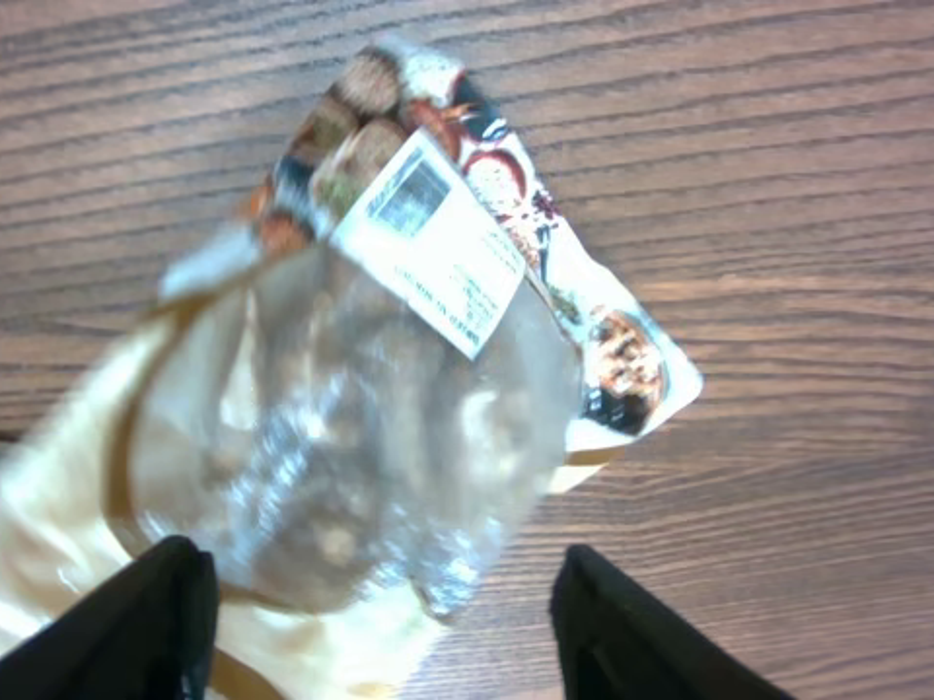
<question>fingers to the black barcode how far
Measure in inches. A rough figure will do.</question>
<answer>4 in.</answer>
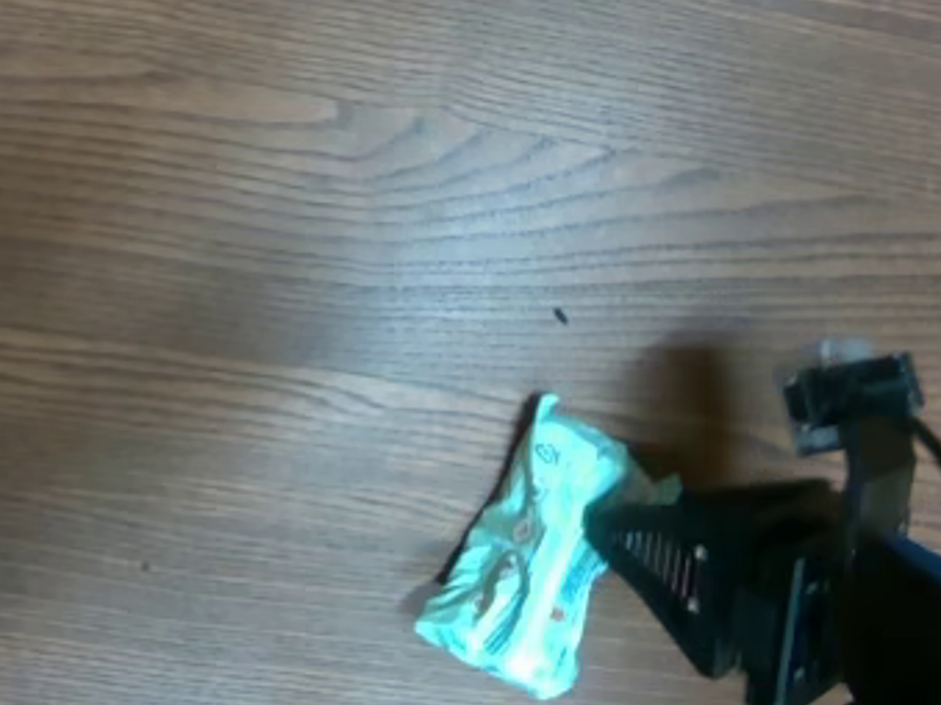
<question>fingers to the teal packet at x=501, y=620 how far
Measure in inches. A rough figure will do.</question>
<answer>13 in.</answer>
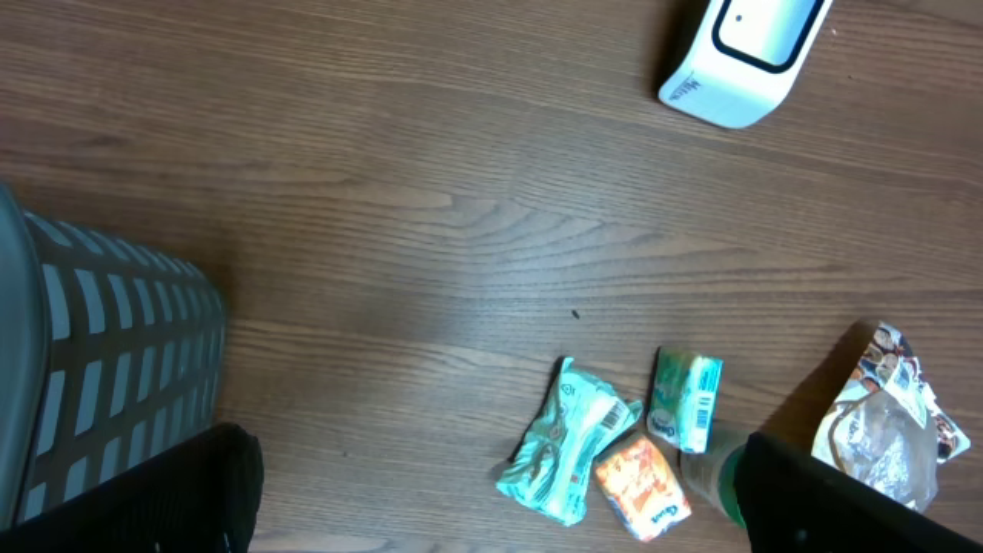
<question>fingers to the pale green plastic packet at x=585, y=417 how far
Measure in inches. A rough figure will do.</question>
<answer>13 in.</answer>
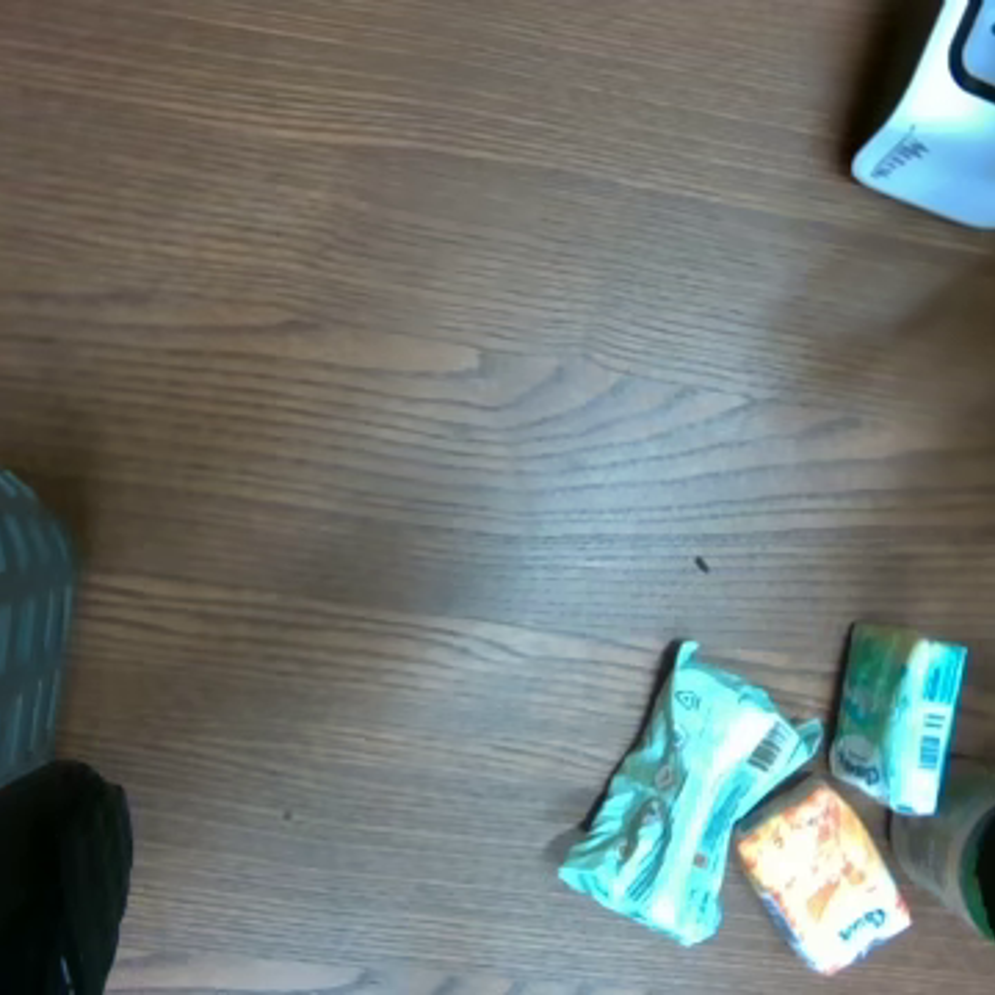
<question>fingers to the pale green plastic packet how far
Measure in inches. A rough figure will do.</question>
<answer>13 in.</answer>
